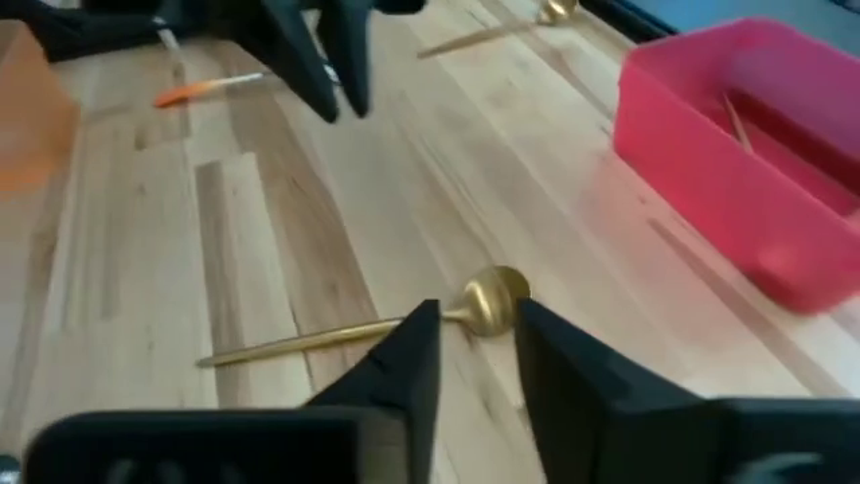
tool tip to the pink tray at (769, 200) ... 19cm
